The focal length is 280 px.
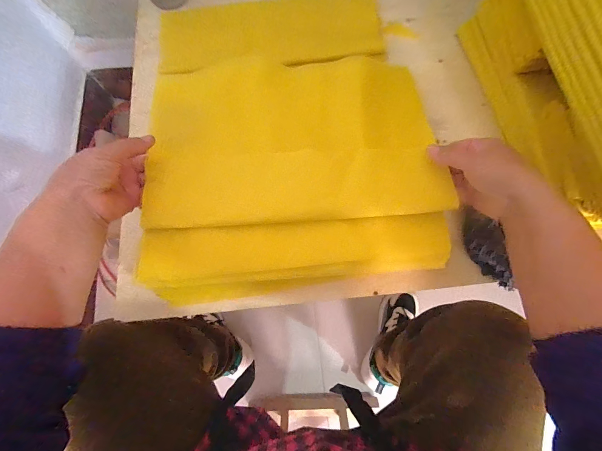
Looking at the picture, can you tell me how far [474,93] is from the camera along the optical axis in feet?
1.494

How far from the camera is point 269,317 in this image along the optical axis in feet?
2.540

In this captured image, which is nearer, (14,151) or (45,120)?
(14,151)

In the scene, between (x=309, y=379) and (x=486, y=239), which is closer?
(x=486, y=239)

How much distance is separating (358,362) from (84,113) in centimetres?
104.8

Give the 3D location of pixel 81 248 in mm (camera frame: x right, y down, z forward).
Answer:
(-212, 22, 266)

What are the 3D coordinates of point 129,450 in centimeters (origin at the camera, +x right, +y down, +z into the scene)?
(-21.2, 27.9, 34.2)

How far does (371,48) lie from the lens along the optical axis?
45.3cm

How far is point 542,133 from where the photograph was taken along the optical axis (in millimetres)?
356

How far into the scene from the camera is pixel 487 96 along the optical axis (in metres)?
0.447

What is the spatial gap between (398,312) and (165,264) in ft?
1.873

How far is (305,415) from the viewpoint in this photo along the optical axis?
0.686 m

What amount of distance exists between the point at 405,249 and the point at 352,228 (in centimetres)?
6.5

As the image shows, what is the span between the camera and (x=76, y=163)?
26.2 cm

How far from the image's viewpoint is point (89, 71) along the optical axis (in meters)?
0.807

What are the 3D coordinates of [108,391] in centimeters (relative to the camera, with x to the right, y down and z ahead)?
(-23.2, 20.1, 33.4)

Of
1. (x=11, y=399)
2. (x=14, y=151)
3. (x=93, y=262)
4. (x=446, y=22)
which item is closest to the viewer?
(x=11, y=399)

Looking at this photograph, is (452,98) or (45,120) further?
(45,120)

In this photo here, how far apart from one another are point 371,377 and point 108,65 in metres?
1.142

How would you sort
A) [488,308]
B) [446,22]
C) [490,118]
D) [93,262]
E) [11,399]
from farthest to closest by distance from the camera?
[446,22], [490,118], [488,308], [93,262], [11,399]

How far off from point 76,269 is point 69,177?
8.6 cm

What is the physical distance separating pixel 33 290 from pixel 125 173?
0.462ft

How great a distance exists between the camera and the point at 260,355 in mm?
742
